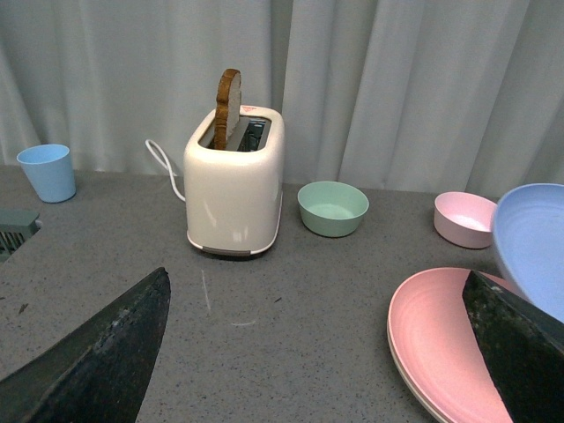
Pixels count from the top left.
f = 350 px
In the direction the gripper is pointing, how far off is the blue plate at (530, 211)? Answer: ~26.9 cm
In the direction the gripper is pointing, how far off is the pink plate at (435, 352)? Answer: ~18.5 cm
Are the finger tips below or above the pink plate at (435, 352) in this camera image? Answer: above
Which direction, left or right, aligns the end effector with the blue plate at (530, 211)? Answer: right
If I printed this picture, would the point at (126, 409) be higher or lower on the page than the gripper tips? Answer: lower
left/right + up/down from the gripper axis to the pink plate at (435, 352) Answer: 16.4 cm to the right / 26.2 cm down
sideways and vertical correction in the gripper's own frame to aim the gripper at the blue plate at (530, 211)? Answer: 27.5 cm to the right / 12.8 cm down
